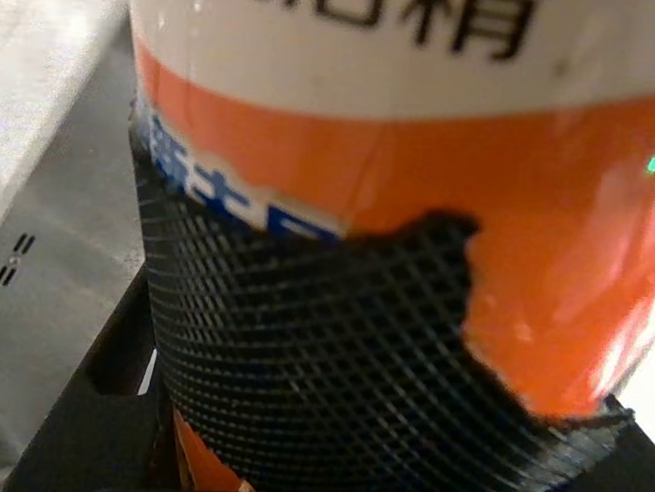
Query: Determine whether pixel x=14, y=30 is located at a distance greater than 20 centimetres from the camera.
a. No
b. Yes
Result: b
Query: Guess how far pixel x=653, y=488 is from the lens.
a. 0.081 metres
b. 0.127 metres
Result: a
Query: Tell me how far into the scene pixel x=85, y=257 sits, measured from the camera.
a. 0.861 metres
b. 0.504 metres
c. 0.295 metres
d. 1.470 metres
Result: b
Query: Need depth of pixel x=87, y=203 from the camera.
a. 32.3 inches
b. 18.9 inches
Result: b
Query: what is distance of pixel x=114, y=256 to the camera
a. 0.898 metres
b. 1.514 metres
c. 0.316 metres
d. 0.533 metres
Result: d
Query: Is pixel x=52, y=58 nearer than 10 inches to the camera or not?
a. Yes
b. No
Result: b
